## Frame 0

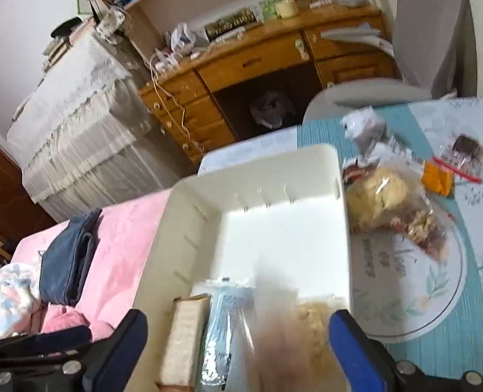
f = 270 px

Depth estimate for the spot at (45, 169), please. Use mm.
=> about 1580 mm
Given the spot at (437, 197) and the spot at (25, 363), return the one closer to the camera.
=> the spot at (25, 363)
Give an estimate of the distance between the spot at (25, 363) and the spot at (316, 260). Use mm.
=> about 306 mm
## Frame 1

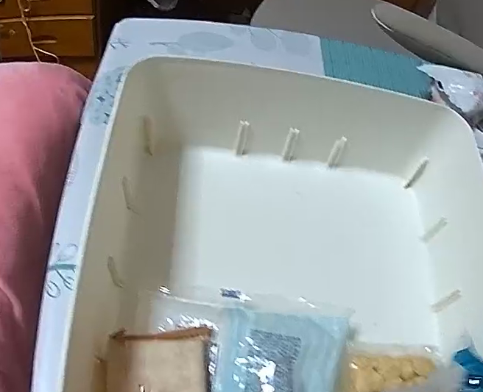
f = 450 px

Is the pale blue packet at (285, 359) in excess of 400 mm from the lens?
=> no
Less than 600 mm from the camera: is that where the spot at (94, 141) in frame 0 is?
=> no
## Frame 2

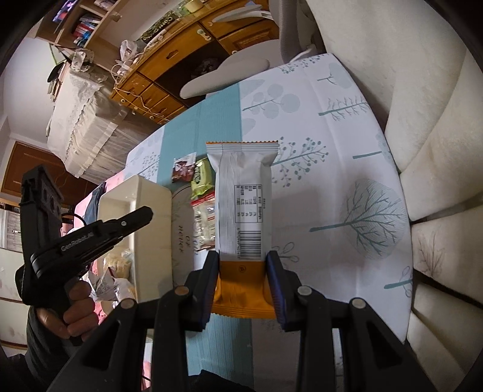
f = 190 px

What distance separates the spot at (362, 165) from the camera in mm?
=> about 191 mm
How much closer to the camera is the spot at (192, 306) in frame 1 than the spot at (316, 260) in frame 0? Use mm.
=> 51 mm
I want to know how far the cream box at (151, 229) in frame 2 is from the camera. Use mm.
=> about 292 mm
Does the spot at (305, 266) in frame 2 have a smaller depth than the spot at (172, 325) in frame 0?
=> yes
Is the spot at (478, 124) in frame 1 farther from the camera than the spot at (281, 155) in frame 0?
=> yes
